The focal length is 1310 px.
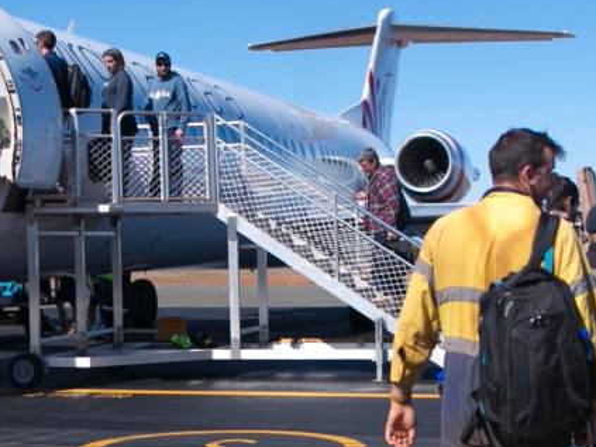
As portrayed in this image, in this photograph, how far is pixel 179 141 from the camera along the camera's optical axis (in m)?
15.3

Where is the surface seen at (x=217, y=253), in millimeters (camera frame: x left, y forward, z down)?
(1261, 20694, 477)

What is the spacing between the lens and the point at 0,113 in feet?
46.1

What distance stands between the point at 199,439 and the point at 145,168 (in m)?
5.04

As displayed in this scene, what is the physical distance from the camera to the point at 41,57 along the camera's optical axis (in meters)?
14.9

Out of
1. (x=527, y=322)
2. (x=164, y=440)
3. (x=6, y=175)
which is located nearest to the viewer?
(x=527, y=322)

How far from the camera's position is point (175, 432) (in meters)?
11.4

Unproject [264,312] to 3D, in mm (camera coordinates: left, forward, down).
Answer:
(418, 16297, 1112)

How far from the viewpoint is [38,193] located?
575 inches

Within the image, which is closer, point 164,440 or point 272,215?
point 164,440

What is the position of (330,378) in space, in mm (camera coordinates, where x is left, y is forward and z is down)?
(-407, 16242, 1938)

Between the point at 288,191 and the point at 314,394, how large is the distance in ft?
8.01

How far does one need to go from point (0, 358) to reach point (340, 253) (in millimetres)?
6994

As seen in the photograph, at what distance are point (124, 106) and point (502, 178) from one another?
11.0 meters

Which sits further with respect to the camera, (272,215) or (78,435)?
(272,215)

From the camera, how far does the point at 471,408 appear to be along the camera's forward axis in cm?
464

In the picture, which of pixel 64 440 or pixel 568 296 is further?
pixel 64 440

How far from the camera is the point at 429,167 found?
2656 centimetres

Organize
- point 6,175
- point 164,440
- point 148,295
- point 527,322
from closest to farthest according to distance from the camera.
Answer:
1. point 527,322
2. point 164,440
3. point 6,175
4. point 148,295

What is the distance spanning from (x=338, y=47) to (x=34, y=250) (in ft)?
62.1

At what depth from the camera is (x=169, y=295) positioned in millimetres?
46278

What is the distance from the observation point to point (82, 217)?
1539cm

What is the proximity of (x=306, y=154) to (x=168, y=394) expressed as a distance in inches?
352
